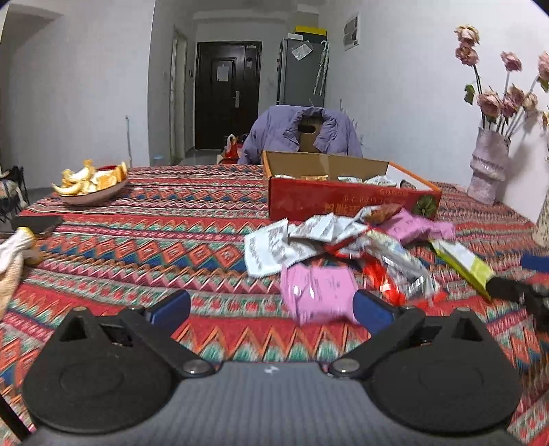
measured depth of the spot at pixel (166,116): 2.91 m
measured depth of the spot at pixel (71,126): 2.13 m
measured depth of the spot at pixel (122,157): 2.44 m
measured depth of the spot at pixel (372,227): 0.36 m
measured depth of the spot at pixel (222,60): 3.84 m
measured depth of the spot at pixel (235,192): 0.50 m
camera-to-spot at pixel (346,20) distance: 1.82 m
